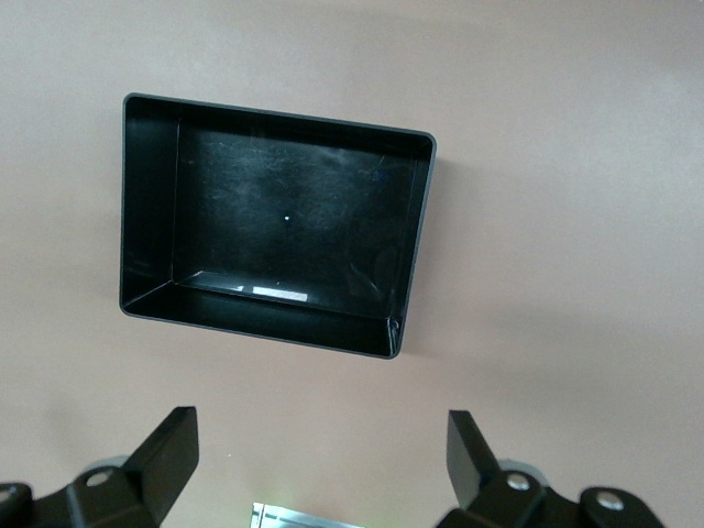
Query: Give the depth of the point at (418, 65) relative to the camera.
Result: 19.7 inches
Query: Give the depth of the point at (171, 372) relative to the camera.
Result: 23.9 inches
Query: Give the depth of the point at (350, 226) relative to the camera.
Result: 21.4 inches
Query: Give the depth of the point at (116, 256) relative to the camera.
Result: 22.8 inches
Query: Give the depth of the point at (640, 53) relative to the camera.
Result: 18.8 inches
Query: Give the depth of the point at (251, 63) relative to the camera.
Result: 20.2 inches
